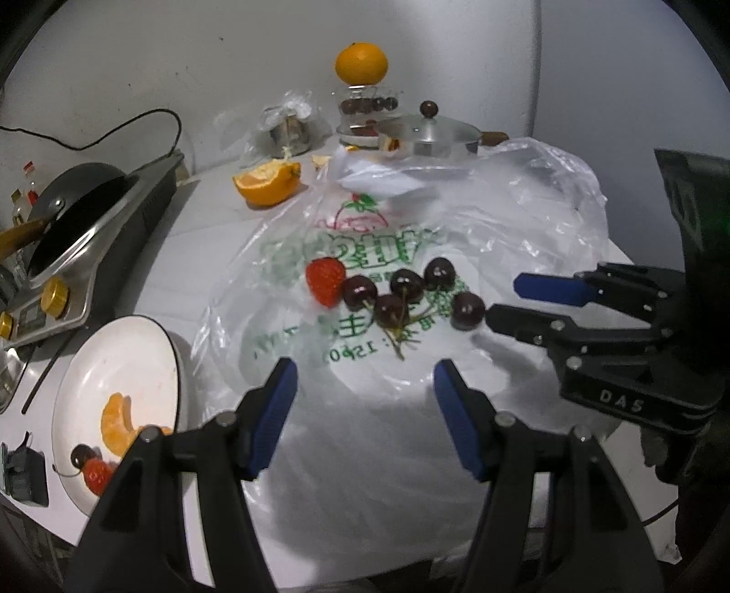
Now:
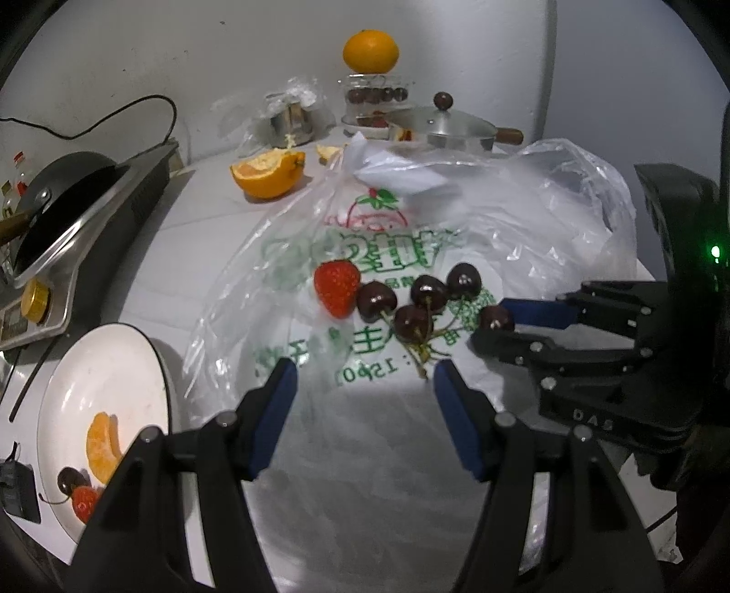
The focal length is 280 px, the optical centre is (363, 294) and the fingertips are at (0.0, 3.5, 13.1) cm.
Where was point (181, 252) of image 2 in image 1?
[188, 255]
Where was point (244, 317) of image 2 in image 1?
[245, 307]
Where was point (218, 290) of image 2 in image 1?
[222, 285]
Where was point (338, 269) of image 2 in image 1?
[325, 265]
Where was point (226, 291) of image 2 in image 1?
[230, 285]
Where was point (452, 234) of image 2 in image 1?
[431, 232]
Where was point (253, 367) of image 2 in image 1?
[253, 350]
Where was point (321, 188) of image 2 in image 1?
[310, 195]
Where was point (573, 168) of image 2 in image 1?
[541, 164]
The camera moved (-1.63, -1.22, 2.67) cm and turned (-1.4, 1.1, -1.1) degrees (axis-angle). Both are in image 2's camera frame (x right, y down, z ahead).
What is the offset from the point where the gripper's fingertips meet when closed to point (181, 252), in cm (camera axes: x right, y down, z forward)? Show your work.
In image 1: (188, 255)
Lens distortion: too large to triangulate
Depth: about 26.6 cm
Right of the camera: about -20.6 cm
Down from the camera: about -4.8 cm
Offset = (right, down, depth) - fingertips = (-20.6, -4.8, 26.6) - (0.0, 3.5, 13.1) = (-20.6, -8.3, 13.5) cm
Between the fingers? no
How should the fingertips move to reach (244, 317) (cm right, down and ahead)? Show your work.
In image 1: (245, 307)
Lens distortion: small
With the camera's turn undone = (245, 307) rotated by (1.4, -1.1, 1.1) degrees = (239, 298)
Parallax in y = 298 - 317 = -19 px
Pixels from centre = 298 - 294 = 4 px
Depth = (focal length * move down - pixels from centre * move ahead) / parallax = (280 * (-1.22) - 4 * 2.67) / (-19) = (-341.6 - 10.68) / (-19) = -352.28 / (-19) = 18.5 cm
Right of the camera: about -8.4 cm
Down from the camera: about 1.6 cm
Offset = (right, down, depth) - fingertips = (-8.4, 1.6, 18.5) - (0.0, 3.5, 13.1) = (-8.4, -1.9, 5.4) cm
Between the fingers? no
